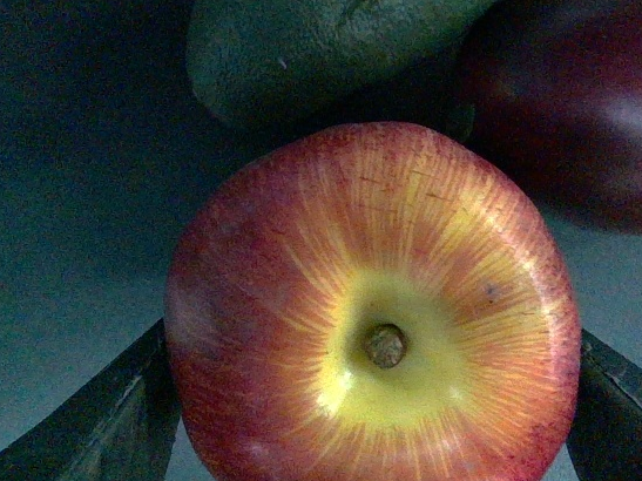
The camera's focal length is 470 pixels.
Tell me which is farther from the gripper's fingertips, the red apple at <374, 322> or the dark red elongated fruit at <592, 87>.
the dark red elongated fruit

If the gripper's fingertips can travel only 10 cm, is the dark green fruit at <339, 18> out of reach?
no

